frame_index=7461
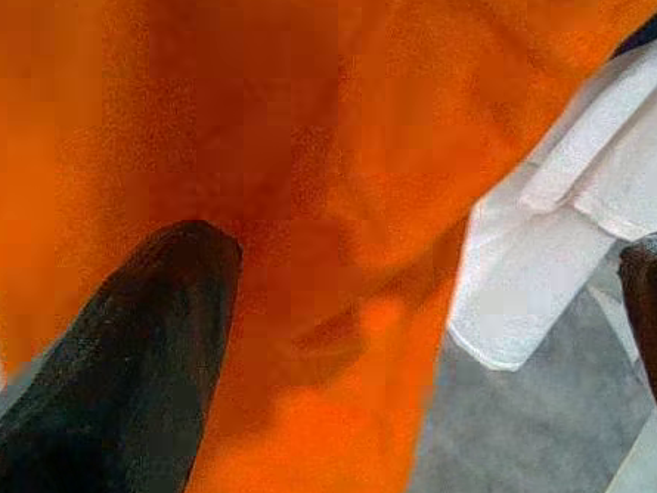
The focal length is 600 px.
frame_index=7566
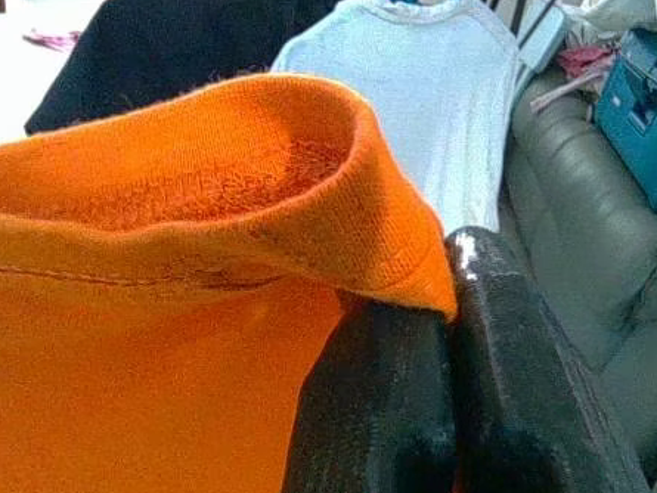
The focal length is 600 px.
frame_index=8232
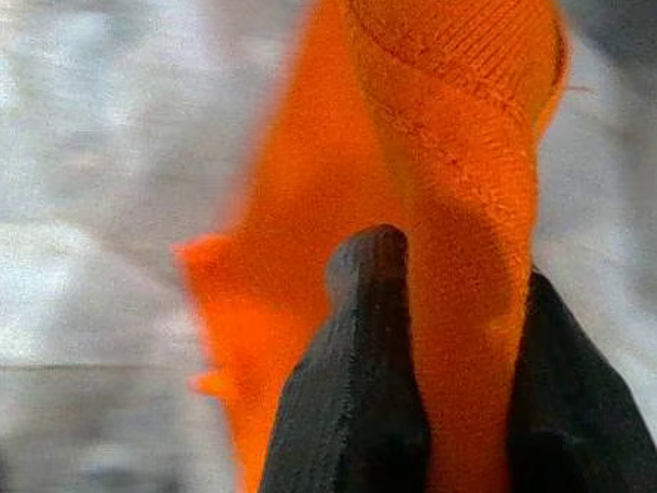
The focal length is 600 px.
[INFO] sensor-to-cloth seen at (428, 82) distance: 6.4 cm
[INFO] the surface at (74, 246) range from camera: 66.7 cm
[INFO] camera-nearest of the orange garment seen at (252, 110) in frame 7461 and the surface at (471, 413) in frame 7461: the orange garment seen at (252, 110) in frame 7461
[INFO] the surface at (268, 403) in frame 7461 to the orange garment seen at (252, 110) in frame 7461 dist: 6.3 cm
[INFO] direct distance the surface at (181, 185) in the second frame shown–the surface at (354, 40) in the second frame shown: 50.2 cm
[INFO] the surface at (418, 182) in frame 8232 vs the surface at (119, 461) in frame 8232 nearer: the surface at (418, 182) in frame 8232
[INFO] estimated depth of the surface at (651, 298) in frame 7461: 8.9 cm
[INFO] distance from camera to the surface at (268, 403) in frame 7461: 12.9 cm
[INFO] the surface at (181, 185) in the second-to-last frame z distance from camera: 8.3 cm
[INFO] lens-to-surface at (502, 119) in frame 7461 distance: 9.4 cm
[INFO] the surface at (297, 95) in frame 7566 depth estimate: 7.7 cm
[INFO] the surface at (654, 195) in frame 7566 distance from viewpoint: 103.1 cm
